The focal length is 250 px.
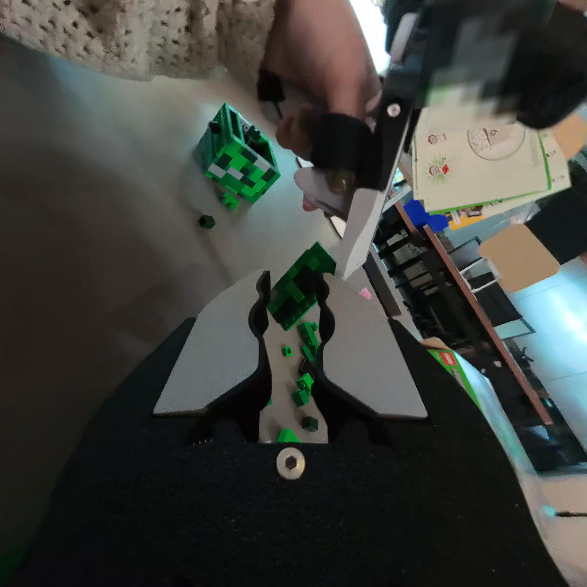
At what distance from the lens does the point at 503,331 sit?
2084 mm

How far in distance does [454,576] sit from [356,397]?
33mm

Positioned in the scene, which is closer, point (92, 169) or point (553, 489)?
point (92, 169)

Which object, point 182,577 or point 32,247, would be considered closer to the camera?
point 182,577

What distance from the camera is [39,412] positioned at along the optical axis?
97 millimetres

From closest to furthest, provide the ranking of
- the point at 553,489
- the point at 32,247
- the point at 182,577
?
the point at 182,577 < the point at 32,247 < the point at 553,489

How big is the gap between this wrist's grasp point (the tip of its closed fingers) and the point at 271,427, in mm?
108

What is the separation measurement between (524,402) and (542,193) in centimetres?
145.9

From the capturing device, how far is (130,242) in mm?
158

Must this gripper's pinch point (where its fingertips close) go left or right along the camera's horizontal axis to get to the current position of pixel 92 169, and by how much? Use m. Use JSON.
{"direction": "left", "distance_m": 0.133}

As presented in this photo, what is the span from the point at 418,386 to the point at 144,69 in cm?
23.7

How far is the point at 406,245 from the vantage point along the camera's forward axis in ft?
10.750

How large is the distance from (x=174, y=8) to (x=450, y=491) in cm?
23.9

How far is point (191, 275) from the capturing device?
0.595 ft

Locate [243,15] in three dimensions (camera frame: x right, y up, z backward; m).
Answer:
(-0.029, 0.163, -0.144)

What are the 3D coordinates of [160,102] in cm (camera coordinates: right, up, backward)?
(-13.8, 19.8, -25.5)

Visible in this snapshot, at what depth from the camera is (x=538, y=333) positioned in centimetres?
283.9

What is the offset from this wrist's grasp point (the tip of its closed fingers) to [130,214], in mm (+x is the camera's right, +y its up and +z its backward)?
(-111, 44, -25)

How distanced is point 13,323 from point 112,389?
47mm

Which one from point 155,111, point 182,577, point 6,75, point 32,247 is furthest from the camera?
point 155,111

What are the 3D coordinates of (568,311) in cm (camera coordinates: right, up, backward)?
(301.9, -20.0, -270.3)

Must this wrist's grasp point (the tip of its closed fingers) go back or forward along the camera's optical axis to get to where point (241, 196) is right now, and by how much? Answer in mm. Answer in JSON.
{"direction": "forward", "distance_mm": 141}

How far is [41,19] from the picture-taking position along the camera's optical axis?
0.132m

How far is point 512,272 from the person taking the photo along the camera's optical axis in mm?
1315

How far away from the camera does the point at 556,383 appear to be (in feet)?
9.009

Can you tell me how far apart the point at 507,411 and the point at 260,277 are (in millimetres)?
1876

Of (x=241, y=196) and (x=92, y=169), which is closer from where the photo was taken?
(x=92, y=169)
